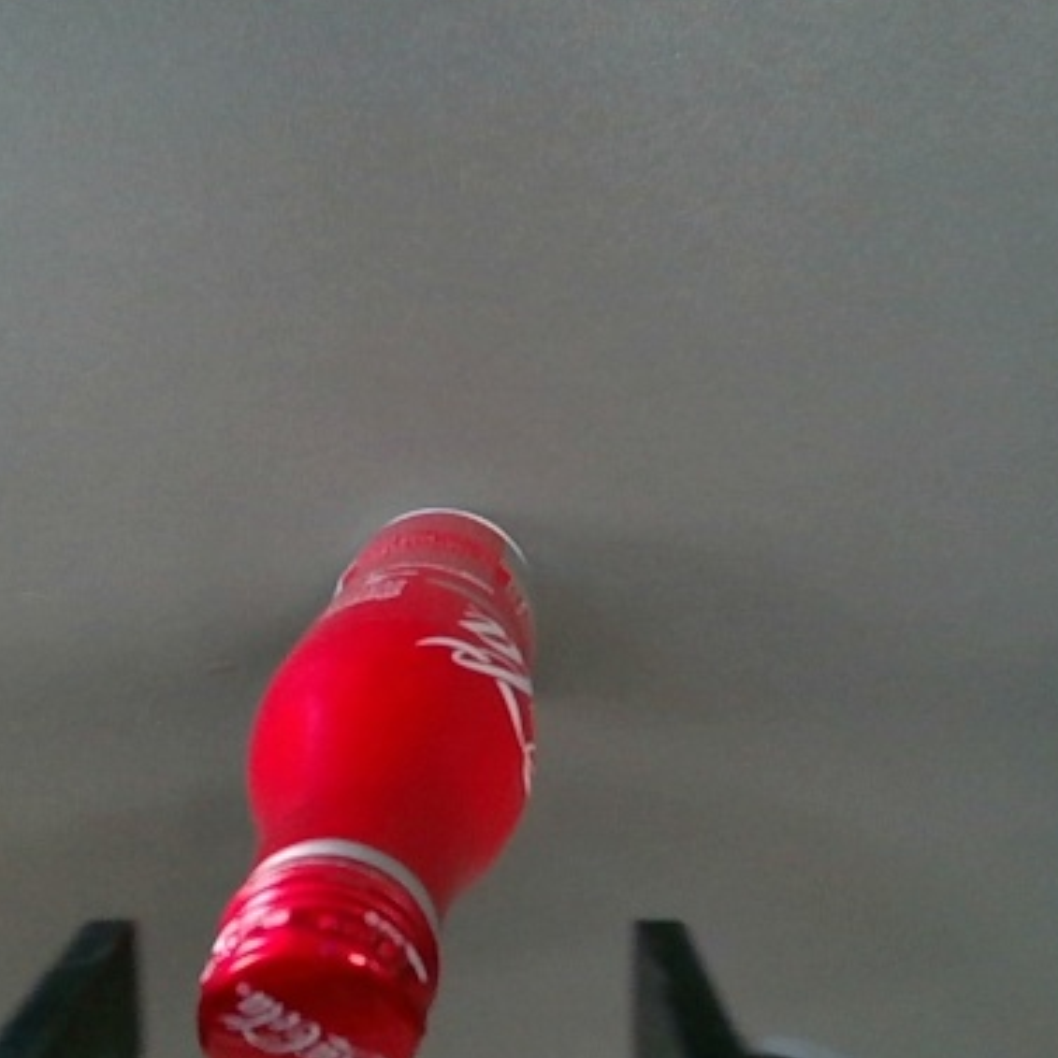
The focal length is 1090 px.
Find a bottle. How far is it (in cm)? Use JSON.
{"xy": [397, 725], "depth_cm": 15.2}
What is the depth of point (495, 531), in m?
0.29
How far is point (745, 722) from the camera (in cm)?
30.3
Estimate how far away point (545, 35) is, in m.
0.26
